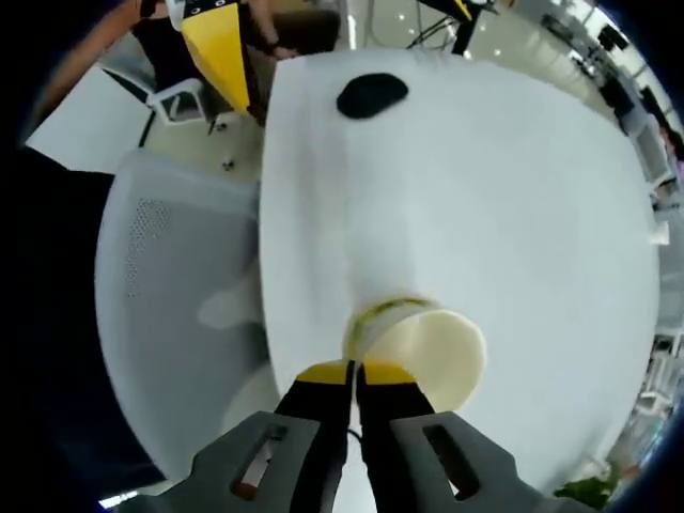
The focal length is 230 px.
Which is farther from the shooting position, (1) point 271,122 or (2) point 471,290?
(1) point 271,122

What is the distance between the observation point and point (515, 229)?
22.6 cm

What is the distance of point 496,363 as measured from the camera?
0.216m

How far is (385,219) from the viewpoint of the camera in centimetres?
23.5

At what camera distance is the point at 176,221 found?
0.549 feet

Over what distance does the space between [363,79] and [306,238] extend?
0.222 m

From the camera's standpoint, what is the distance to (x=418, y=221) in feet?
0.765

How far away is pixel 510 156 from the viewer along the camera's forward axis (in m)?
0.233

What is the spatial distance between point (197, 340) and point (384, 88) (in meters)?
0.387

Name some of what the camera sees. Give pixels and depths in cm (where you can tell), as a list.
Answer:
- grey mesh chair [171,321]
- white table [513,192]: 23.0 cm
- paper cup [422,358]

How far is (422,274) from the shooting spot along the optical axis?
229 mm

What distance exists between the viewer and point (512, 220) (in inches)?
8.95

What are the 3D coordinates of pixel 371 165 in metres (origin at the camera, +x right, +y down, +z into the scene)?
(0.021, -0.108, 0.241)

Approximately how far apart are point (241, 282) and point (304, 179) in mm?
144

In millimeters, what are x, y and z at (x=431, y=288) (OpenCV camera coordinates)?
(83, 29, 227)

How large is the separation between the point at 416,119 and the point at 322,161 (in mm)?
135

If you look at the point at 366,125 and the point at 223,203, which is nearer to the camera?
the point at 223,203
